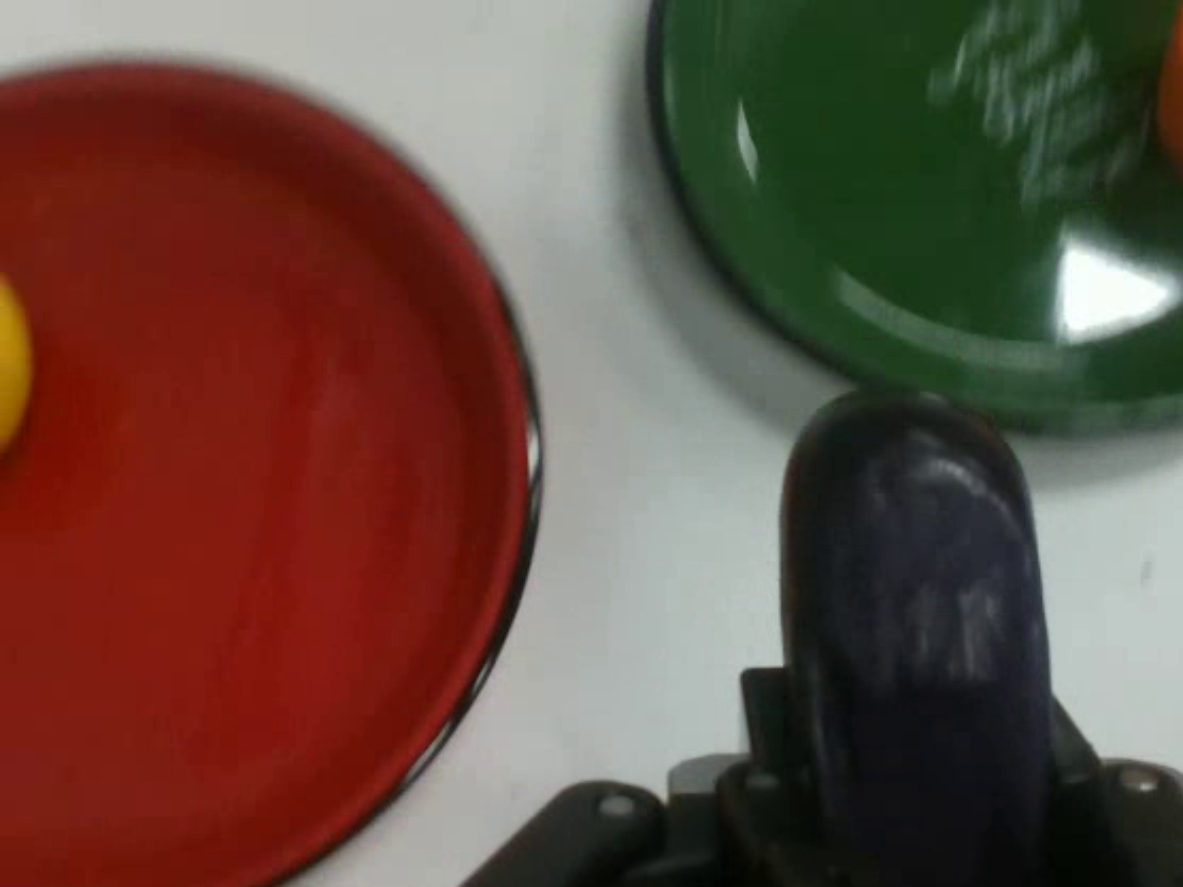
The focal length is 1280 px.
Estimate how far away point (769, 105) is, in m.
0.372
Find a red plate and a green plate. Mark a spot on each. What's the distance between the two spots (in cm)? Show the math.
Red plate: pixel (267, 479), depth ~ 35.7 cm
Green plate: pixel (932, 186), depth ~ 36.5 cm
Offset across the image ~ 20.3 cm
Depth offset = 36.5 - 35.7 = 0.8 cm
Straight-line distance = sqrt(offset across the image**2 + depth offset**2) = sqrt(20.3**2 + 0.8**2) = 20.3 cm
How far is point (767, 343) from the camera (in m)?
0.367
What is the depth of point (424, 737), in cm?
32.7
